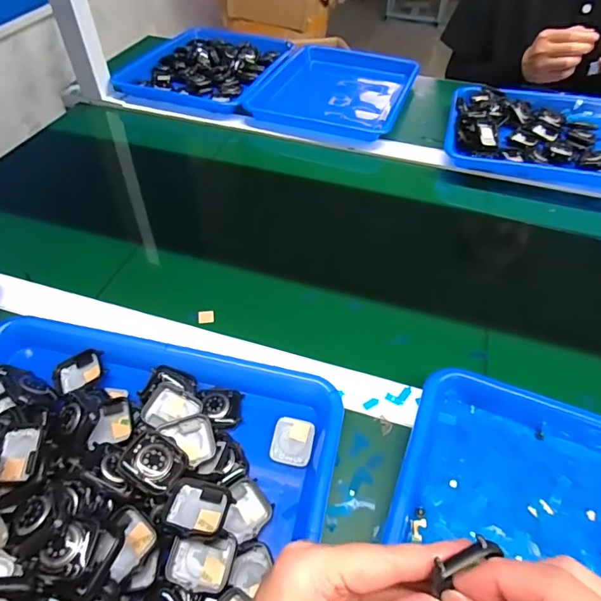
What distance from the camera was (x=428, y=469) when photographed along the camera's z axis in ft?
1.191

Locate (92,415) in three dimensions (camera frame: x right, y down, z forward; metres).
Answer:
(-0.160, 0.088, 0.345)

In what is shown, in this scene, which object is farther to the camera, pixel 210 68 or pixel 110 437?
pixel 210 68

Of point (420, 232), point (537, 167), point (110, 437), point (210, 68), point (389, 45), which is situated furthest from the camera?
point (389, 45)

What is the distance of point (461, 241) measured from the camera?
3.386ft

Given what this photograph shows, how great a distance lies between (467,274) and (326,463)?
0.820m

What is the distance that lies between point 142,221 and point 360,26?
1.939 meters

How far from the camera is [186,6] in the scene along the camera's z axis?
73.60 inches

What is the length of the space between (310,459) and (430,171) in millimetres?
505

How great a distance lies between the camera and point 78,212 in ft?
2.742

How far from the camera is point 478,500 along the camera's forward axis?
1.142 ft

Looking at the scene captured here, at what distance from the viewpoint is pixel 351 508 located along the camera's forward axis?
35.0 cm

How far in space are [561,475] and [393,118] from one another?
0.549 m

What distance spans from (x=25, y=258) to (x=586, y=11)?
1069mm

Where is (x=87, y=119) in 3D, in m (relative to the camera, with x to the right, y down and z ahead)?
(-0.372, -0.316, 0.784)

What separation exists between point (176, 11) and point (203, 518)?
205.9 cm

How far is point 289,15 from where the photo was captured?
5.619ft

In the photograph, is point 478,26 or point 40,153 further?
point 478,26

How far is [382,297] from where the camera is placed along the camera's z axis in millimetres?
1076

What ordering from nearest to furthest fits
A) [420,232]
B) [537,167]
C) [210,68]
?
[537,167] < [210,68] < [420,232]

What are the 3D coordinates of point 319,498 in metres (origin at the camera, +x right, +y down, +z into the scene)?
(0.014, 0.145, 0.327)

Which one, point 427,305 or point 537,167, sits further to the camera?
point 427,305

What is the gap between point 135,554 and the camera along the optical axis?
0.305 metres
